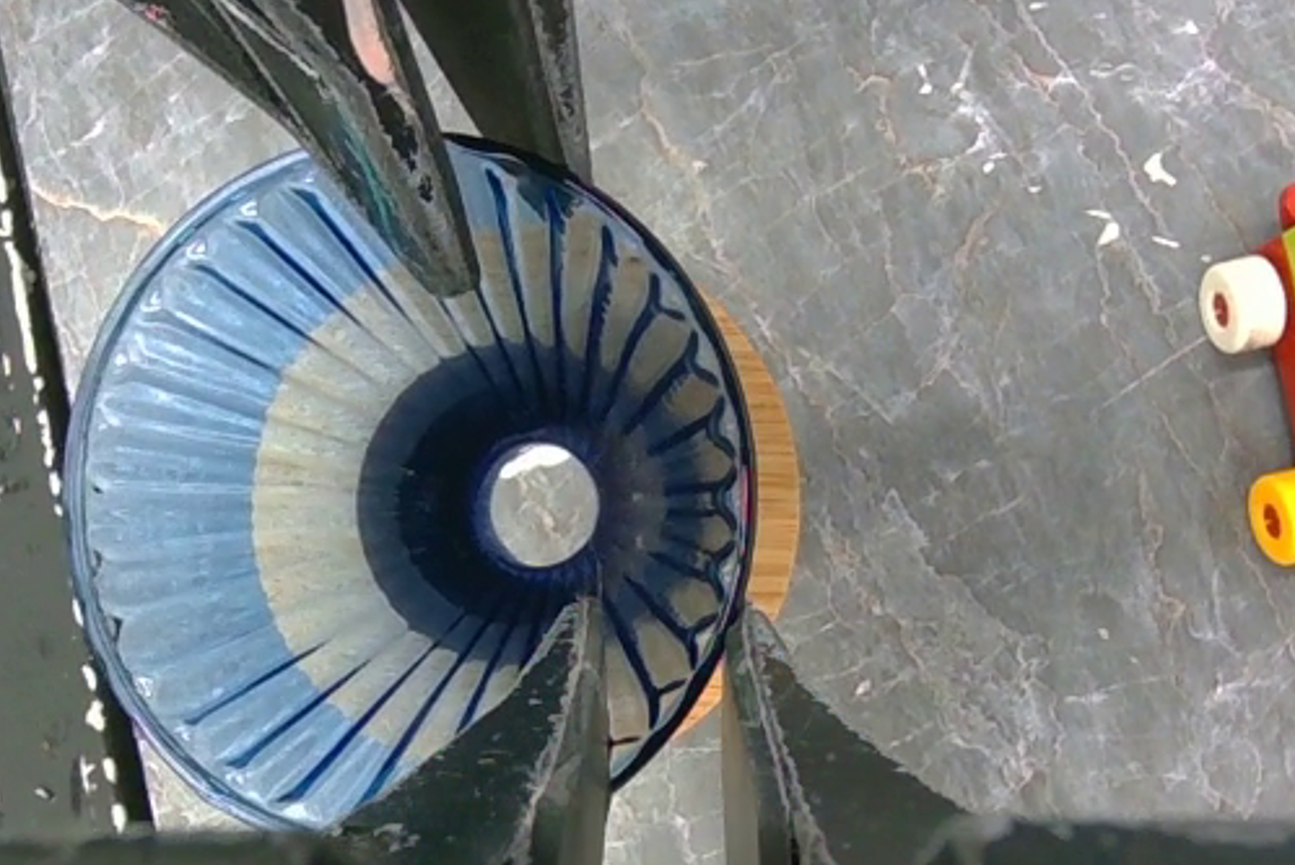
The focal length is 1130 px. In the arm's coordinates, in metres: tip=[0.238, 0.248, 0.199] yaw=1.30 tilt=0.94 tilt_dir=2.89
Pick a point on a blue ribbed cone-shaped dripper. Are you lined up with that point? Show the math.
Blue ribbed cone-shaped dripper: at (315, 409)
Spot straight below the gripper: (670, 624)
Error right in the picture ≈ -0.059 m
Error up in the picture ≈ 0.033 m
Picture right, in the arm's axes = (cos(yaw), sin(yaw)) = (cos(1.30), sin(1.30)) = (0.267, 0.964)
Picture up, in the arm's axes = (-sin(yaw), cos(yaw)) = (-0.964, 0.267)
Move = error right × picture right + error up × picture up = -0.059 × (0.267, 0.964) + 0.033 × (-0.964, 0.267) = (-0.048, -0.048) m
Goal = tip + move = (0.238, 0.248) + (-0.048, -0.048) = (0.190, 0.200) m
Length of the move = √((-0.048)² + (-0.048)²) = 0.068 m
Lined up (within 0.02 m)? 0.068 ≥ 0.02, so no
